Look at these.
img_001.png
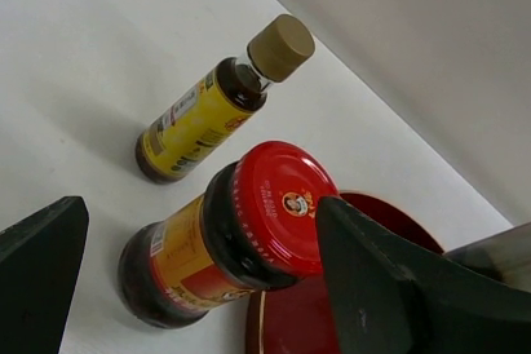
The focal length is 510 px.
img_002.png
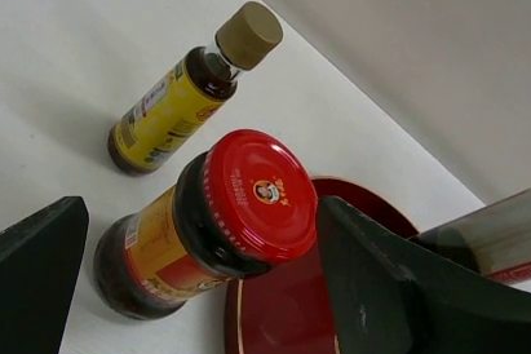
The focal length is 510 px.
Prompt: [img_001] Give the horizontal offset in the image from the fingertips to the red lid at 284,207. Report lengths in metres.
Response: Right: 0.036 m

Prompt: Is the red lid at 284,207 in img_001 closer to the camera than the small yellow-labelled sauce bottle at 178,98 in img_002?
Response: Yes

